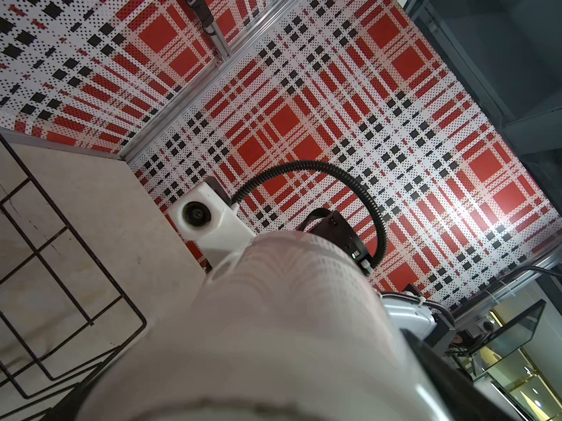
Query: Work out how far the spot at (x=185, y=225) is from the camera's viewpoint. A rough figure will do.
Result: I'd estimate 0.18 metres.
Query: What's the depth of the spot at (x=269, y=139) in this frame? A rough figure will do.
Result: 0.75 metres from the camera.
Query: Of the spot at (x=184, y=204) and the spot at (x=56, y=156), which sits deeper in the scene?
Result: The spot at (x=56, y=156), I'd say.
Query: Nearer to camera: the spot at (x=136, y=67), or the spot at (x=371, y=130)?
Result: The spot at (x=136, y=67) sits closer.
